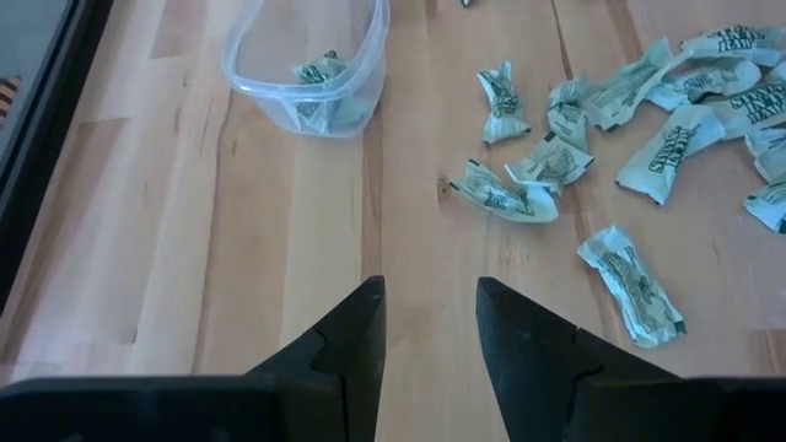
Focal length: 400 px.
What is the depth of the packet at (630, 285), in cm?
17.4
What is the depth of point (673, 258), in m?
0.193
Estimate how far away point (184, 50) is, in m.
0.306
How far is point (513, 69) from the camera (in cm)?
25.1
